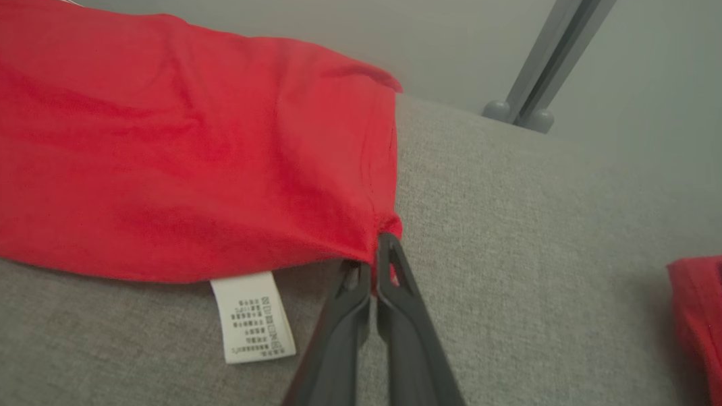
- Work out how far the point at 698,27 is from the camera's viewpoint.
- Roughly 16.0 inches.
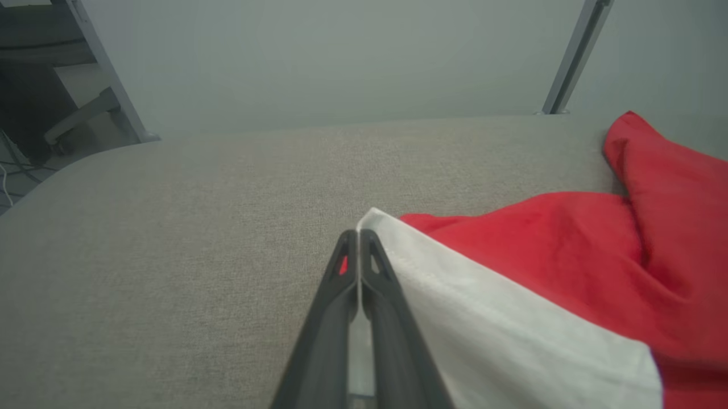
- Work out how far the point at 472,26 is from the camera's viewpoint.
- Roughly 22.1 inches.
